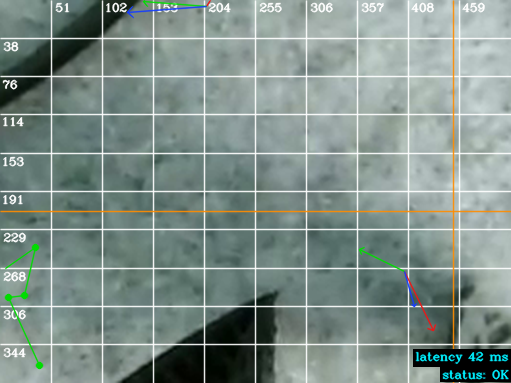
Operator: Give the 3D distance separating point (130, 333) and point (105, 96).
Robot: 3.4 centimetres.
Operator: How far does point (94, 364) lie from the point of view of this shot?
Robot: 12.4 centimetres.
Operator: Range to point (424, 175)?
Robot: 10.7 centimetres.
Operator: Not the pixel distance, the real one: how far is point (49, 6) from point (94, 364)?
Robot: 5.0 centimetres.
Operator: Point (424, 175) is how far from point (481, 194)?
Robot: 0.8 centimetres.
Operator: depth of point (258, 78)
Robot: 10.5 centimetres.
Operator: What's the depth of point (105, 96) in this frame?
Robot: 10.8 centimetres.
